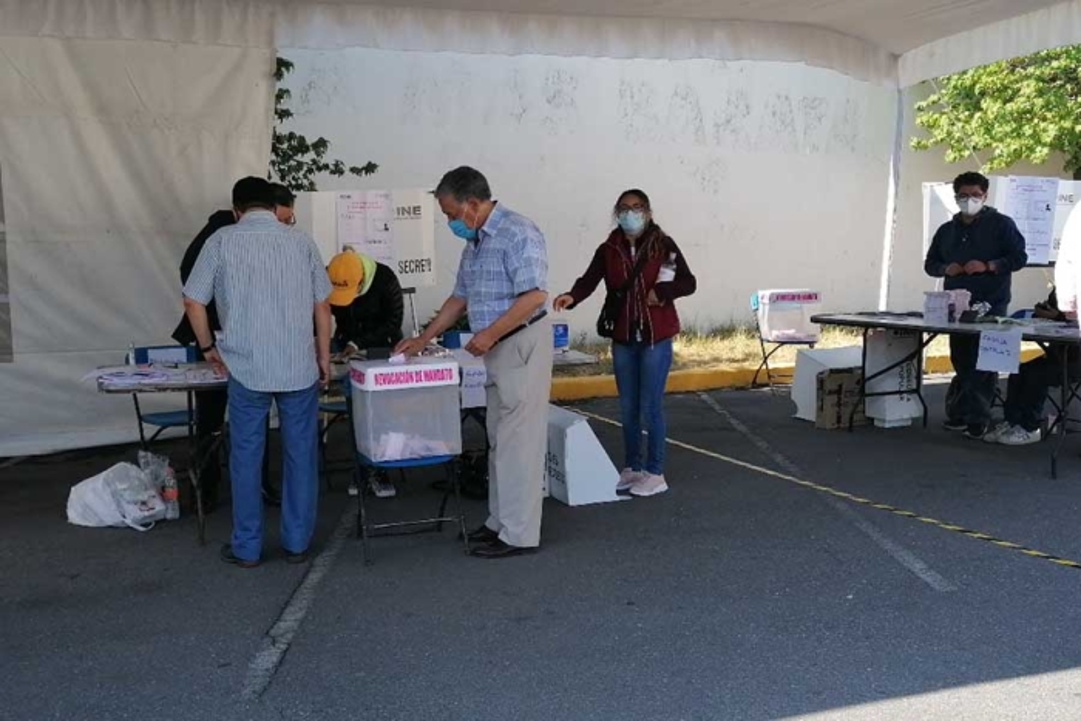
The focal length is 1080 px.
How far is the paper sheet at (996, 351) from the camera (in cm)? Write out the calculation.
Endpoints: (999, 329), (999, 373)
Real size ≈ 27.1 cm
Apparent size = 373 - 329 = 44 px
Depth = focal length · real size / apparent size = 1080 · 27.1 / 44 = 665.2 cm
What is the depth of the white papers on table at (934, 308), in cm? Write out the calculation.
Endpoints: (936, 291), (936, 325)
Real size ≈ 23.3 cm
Apparent size = 325 - 291 = 34 px
Depth = focal length · real size / apparent size = 1080 · 23.3 / 34 = 740.1 cm
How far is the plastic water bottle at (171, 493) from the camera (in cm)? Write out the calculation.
Endpoints: (168, 466), (173, 519)
Real size ≈ 28.5 cm
Apparent size = √((173 - 168)² + (519 - 466)²) = 53 px
Depth = focal length · real size / apparent size = 1080 · 28.5 / 53 = 580.8 cm
